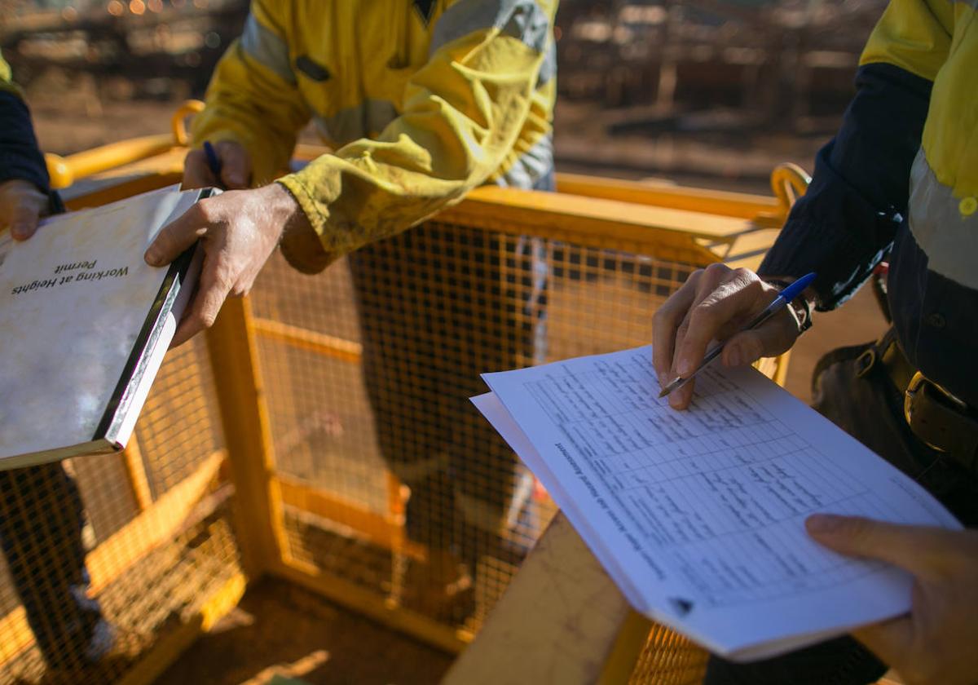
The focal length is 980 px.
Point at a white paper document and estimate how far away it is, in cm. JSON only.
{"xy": [711, 499], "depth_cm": 54.2}
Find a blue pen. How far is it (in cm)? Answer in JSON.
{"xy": [749, 326], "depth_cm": 64.8}
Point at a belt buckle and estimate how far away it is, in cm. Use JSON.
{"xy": [913, 399], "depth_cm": 66.9}
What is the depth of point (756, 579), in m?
0.491
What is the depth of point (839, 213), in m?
0.732
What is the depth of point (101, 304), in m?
0.653
